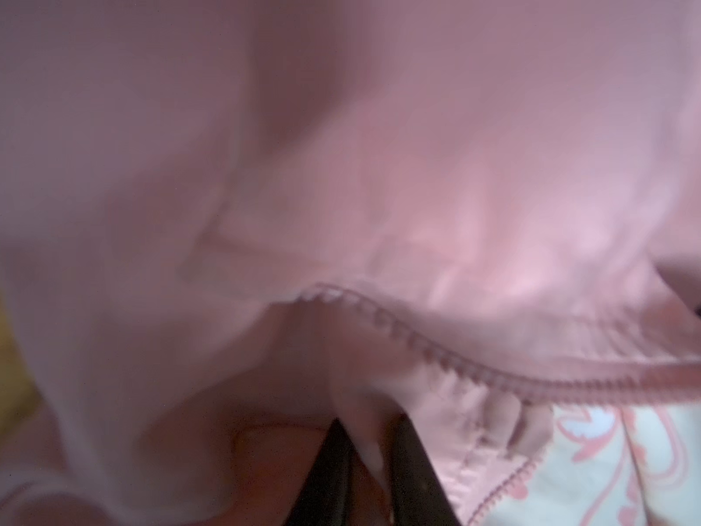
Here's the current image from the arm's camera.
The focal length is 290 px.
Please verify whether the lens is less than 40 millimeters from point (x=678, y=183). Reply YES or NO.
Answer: NO
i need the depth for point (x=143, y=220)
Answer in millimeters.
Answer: ~97 millimeters
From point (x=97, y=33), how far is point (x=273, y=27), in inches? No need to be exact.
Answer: ~2 inches
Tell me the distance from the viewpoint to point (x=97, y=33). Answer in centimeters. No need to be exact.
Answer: ~9 centimeters
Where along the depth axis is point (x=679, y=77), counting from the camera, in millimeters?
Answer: ~78 millimeters
